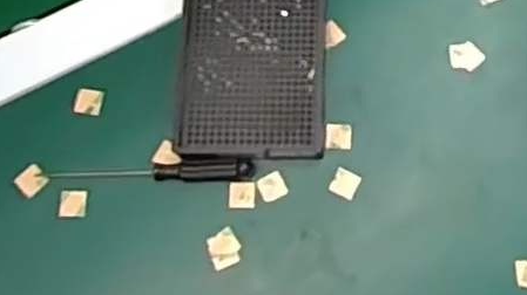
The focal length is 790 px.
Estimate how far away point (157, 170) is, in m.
0.483
